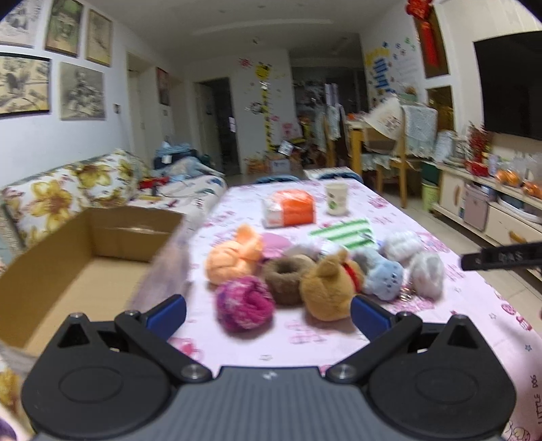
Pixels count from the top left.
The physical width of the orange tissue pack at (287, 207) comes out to 11.9 centimeters.
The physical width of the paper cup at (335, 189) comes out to 5.4 centimeters.
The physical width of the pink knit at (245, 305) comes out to 7.1 centimeters.
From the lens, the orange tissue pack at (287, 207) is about 58.0 centimeters away.
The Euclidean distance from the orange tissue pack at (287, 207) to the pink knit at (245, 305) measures 34.2 centimeters.
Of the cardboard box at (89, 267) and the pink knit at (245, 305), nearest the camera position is the pink knit.
